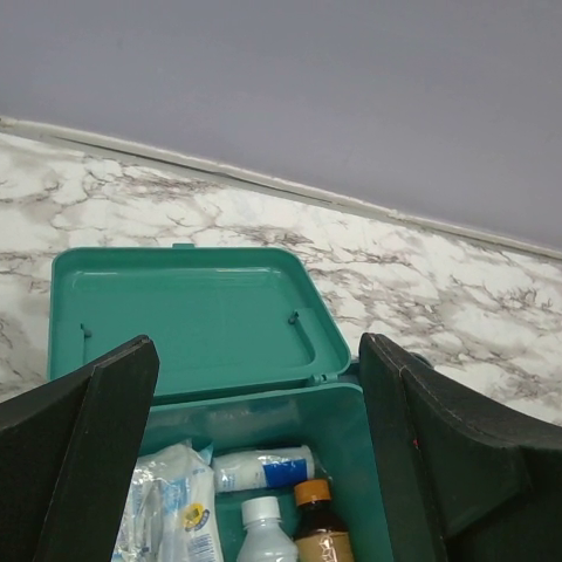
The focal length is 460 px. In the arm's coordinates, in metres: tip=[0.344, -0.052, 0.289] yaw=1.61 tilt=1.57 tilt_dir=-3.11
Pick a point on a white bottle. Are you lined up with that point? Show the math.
White bottle: pixel (266, 533)
Spot straight below the gripper: (177, 504)
Error right in the image ~ 0.071 m
Error up in the image ~ -0.006 m
Image right, in the arm's axes = (cos(yaw), sin(yaw)) = (cos(1.61), sin(1.61)) = (-0.039, 0.999)
Image up, in the arm's axes = (-sin(yaw), cos(yaw)) = (-0.999, -0.039)
Move = error right * image right + error up * image up = 0.071 * (-0.039, 0.999) + (-0.006) * (-0.999, -0.039) = (0.003, 0.071) m
New position = tip + move = (0.344, -0.052) + (0.003, 0.071) = (0.347, 0.019) m
Distance to move = sqrt(0.003**2 + 0.071**2) = 0.071 m
Lined up (within 0.02 m)? 0.071 >= 0.02, so no
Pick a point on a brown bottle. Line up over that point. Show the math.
Brown bottle: pixel (320, 533)
Spot straight below the gripper: (177, 504)
Error right in the image ~ 0.111 m
Error up in the image ~ -0.005 m
Image right, in the arm's axes = (cos(yaw), sin(yaw)) = (cos(1.61), sin(1.61)) = (-0.039, 0.999)
Image up, in the arm's axes = (-sin(yaw), cos(yaw)) = (-0.999, -0.039)
Move = error right * image right + error up * image up = 0.111 * (-0.039, 0.999) + (-0.005) * (-0.999, -0.039) = (0.001, 0.111) m
New position = tip + move = (0.344, -0.052) + (0.001, 0.111) = (0.345, 0.059) m
Distance to move = sqrt(0.001**2 + 0.111**2) = 0.111 m
Lined up to begin with (within 0.02 m)? 0.111 >= 0.02, so no
